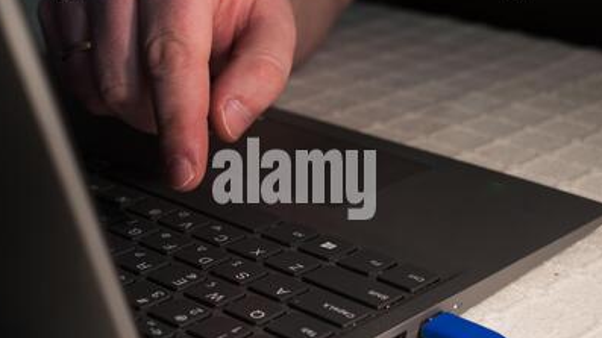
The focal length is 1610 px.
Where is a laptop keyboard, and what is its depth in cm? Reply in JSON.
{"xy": [241, 282], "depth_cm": 61.1}
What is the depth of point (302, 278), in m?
0.617
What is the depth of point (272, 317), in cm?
58.6
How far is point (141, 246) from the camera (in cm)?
64.6
